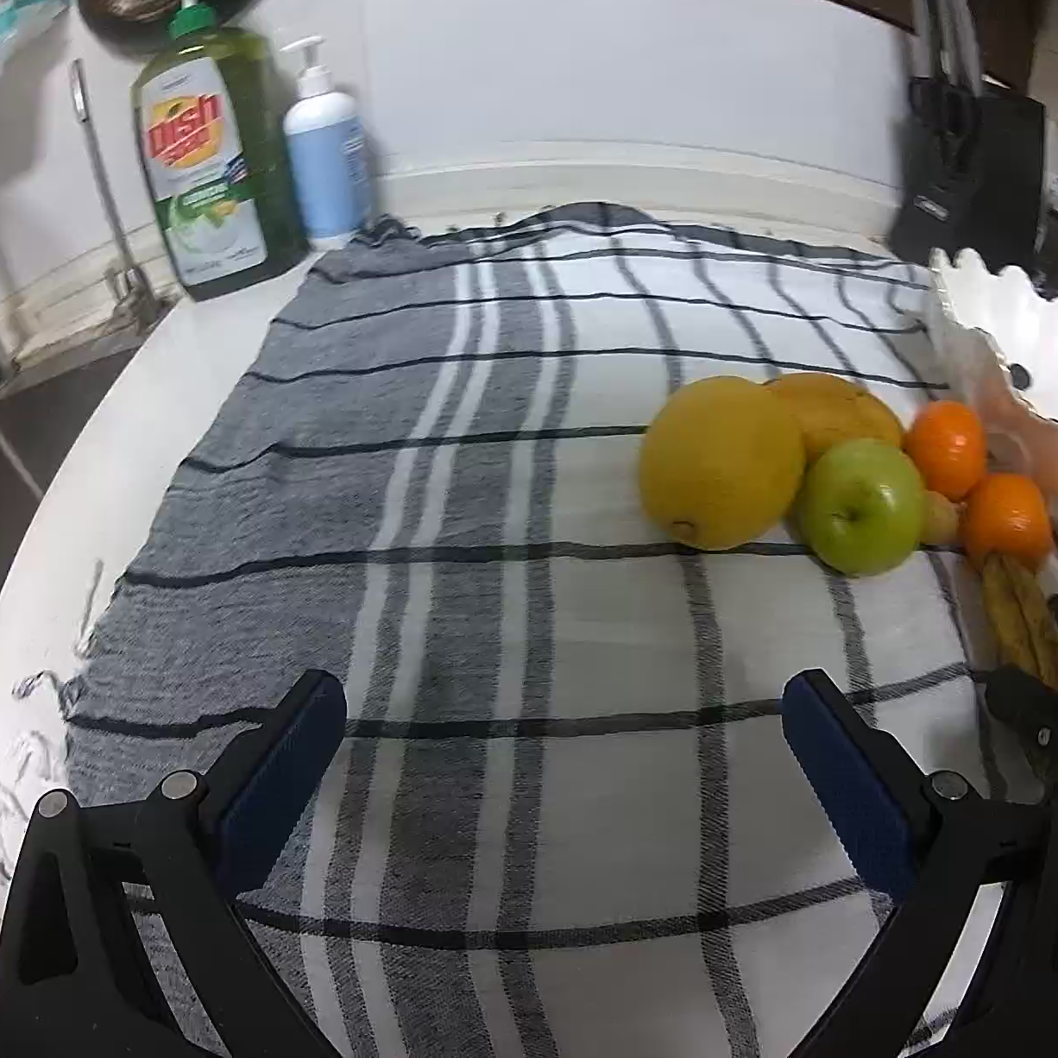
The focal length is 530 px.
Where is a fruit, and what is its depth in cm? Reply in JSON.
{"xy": [721, 468], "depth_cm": 15.0}
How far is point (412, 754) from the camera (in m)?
0.138
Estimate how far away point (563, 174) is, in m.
0.390
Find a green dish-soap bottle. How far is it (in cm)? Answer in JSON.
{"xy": [212, 148], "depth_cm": 24.0}
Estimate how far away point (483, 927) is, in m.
0.108
